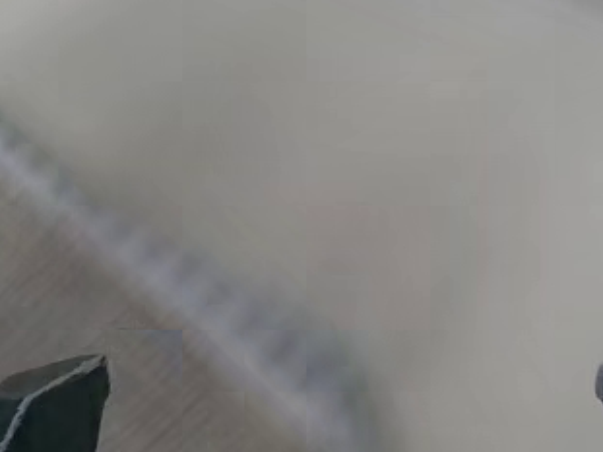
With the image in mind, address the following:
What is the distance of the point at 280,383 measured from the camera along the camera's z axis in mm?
145

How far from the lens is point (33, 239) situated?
163 millimetres

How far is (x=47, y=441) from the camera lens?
7.6cm

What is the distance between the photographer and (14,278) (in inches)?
6.19

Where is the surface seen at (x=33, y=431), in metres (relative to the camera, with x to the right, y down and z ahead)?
(-0.026, 0.020, 0.073)

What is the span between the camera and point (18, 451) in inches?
2.69

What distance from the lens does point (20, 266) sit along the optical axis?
6.25 inches

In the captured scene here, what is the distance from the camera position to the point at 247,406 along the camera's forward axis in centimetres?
14.2

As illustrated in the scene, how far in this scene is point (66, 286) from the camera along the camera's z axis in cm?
15.6

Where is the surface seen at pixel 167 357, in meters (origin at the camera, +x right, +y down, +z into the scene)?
(-0.026, 0.026, 0.147)

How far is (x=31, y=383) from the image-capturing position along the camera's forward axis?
8.2cm
